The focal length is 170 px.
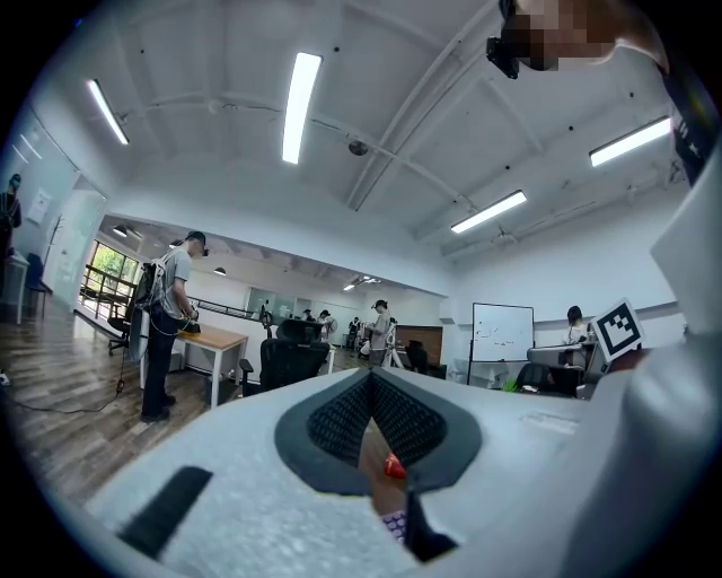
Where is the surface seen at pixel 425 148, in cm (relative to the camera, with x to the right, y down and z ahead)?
(81.8, -188.7, 186.7)

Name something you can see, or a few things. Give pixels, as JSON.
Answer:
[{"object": "calculator", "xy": [393, 524]}]

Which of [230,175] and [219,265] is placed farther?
[219,265]

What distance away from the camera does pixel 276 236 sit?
258.9 cm

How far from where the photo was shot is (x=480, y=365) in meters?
2.45

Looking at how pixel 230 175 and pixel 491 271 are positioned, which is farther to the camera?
pixel 491 271

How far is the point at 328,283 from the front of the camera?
5599 mm

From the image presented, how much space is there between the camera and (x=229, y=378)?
1.90 meters

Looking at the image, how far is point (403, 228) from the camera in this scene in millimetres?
3674

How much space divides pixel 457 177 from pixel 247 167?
12.180 ft

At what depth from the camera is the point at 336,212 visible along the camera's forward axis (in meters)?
3.07

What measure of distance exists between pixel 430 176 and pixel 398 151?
55.0 centimetres

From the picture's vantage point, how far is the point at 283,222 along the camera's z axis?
2.66 meters

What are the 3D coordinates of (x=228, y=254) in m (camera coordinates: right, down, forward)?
(-4.787, -1.138, 4.961)

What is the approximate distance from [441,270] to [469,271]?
0.68 metres

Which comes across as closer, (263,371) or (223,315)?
(263,371)

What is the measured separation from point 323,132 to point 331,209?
136.8 centimetres

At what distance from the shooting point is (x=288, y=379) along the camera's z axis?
1.06 m
